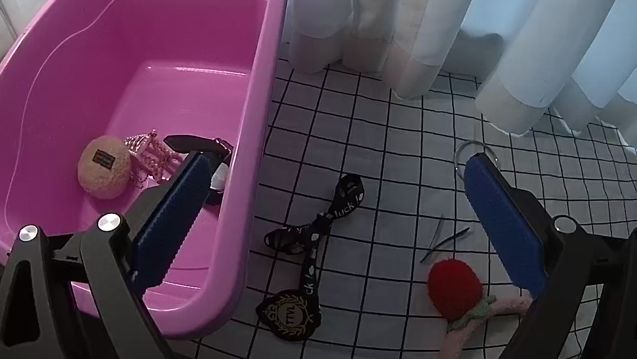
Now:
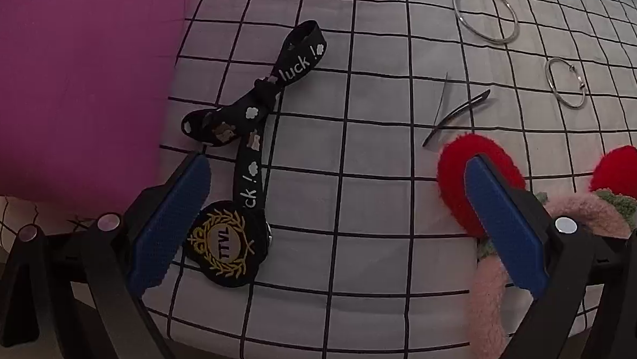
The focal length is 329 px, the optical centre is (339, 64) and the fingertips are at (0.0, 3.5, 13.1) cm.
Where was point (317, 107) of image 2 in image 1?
[354, 232]
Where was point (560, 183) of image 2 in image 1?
[510, 288]
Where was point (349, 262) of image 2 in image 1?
[367, 329]
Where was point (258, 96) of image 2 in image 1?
[319, 226]
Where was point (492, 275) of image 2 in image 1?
[454, 341]
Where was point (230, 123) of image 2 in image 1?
[301, 243]
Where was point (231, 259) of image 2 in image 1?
[295, 325]
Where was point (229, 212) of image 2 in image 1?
[296, 297]
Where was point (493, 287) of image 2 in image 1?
[454, 348]
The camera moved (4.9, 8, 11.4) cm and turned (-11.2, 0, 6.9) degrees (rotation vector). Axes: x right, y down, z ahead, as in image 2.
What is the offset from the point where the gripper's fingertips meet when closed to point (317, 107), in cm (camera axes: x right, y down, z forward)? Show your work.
In image 1: (354, 232)
Lens distortion: too large to triangulate
Depth ≈ 23.1 cm
Right of the camera = (x - centre x) × depth / focal length = (317 - 339) × 23.1 / 329 = -1.5 cm
Down from the camera = (y - centre y) × depth / focal length = (107 - 64) × 23.1 / 329 = 3.0 cm
Offset = (right, down, depth) - fingertips = (-1.5, 3.0, 23.1) - (0.0, 3.5, 13.1) = (-1.5, -0.5, 10.0) cm
Between the fingers? no
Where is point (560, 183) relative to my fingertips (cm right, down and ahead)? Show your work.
In image 1: (510, 288)
Lens distortion: too large to triangulate
Depth ≈ 20.1 cm
Right of the camera ≈ 17.3 cm
Down from the camera ≈ 9.3 cm
Offset = (right, down, depth) - fingertips = (17.3, 9.3, 20.1) - (0.0, 3.5, 13.1) = (17.3, 5.8, 7.0) cm
Between the fingers? no
